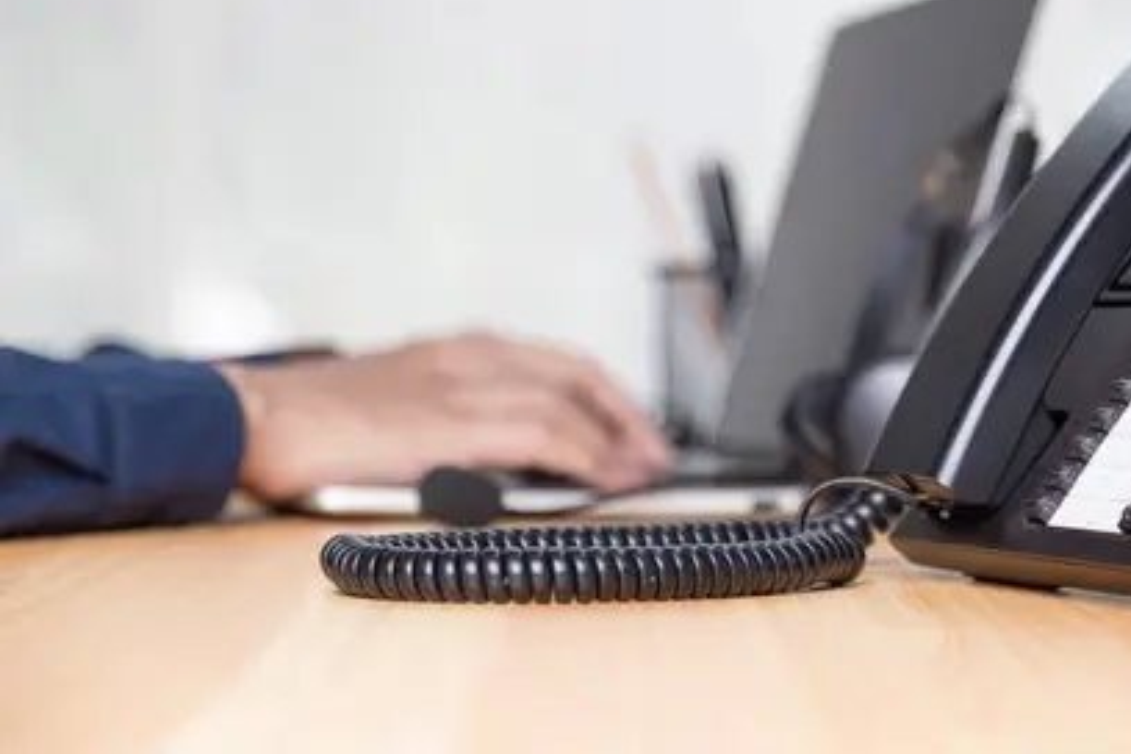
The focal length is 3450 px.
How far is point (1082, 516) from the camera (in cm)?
102.5
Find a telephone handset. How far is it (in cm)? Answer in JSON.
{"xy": [1079, 225], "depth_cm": 107.5}
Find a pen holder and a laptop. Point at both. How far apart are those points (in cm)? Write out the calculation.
Pen holder: pixel (691, 350), depth ≈ 193.7 cm
Laptop: pixel (813, 239), depth ≈ 155.6 cm
Gap across the image ≈ 9.7 cm
Depth gap = 193.7 - 155.6 = 38.1 cm
Total distance = √(gap across the image² + depth gap²) = √(9.7² + 38.1²) = 39.3 cm
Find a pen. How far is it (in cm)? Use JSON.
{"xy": [722, 228], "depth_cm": 193.7}
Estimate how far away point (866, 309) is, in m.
1.44
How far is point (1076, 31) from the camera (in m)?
2.08
